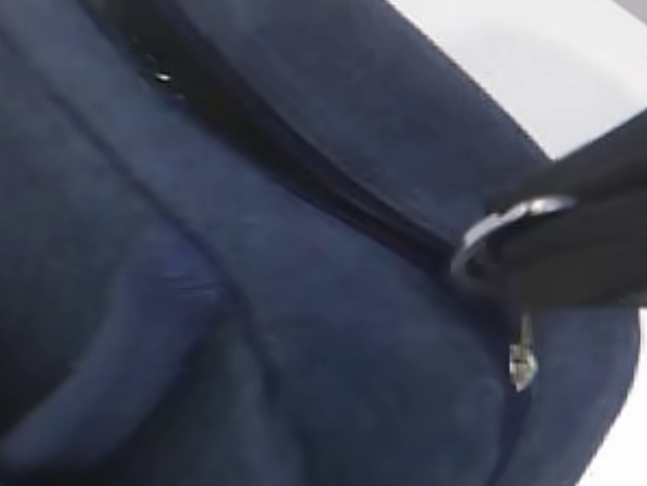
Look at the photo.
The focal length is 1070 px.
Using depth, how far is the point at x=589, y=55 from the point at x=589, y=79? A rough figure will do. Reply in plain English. Measured point to point, the point at x=589, y=55 and the point at x=589, y=79 are 28 mm apart.
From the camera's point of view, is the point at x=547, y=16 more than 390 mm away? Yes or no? Yes
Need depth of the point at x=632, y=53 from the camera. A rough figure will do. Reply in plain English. From where the picture was taken, the point at x=632, y=53 is about 732 mm away.
